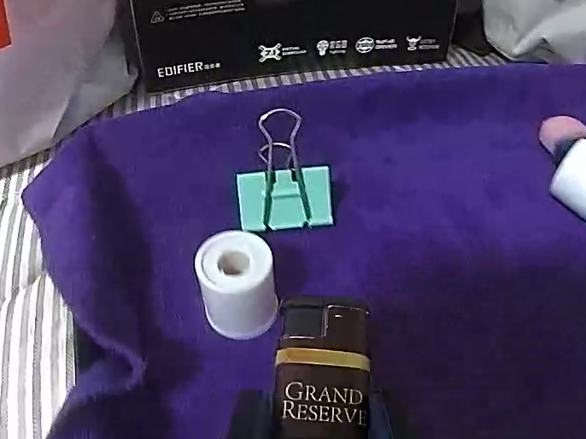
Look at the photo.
Would turning the camera right swing it toward or away from the pink-and-blue eraser located at (561, 130)?
Toward.

If someone who confuses left with right were asked to point at the object on the right here, which would they point at, the pink-and-blue eraser located at (561, 130) or the mint binder clip located at (284, 195)?
The mint binder clip.

